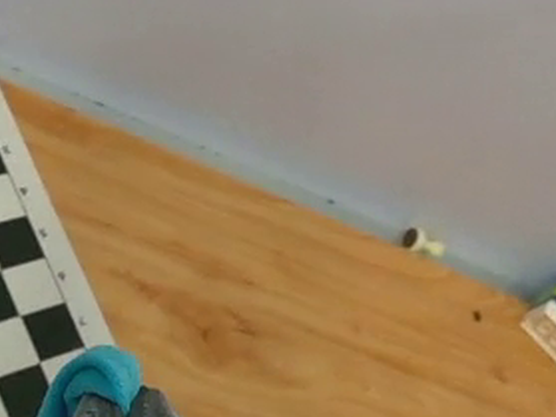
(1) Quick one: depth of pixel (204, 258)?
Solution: approx. 69.9 cm
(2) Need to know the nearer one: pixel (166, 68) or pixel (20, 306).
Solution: pixel (20, 306)
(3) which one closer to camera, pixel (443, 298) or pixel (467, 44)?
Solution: pixel (467, 44)
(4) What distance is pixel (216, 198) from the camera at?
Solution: approx. 73.3 cm
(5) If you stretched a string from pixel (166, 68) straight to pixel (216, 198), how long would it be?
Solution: approx. 11.5 cm
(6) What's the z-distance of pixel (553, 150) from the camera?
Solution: approx. 73.2 cm
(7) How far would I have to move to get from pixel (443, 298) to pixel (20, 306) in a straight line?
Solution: approx. 39.3 cm
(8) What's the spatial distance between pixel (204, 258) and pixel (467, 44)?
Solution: approx. 24.9 cm
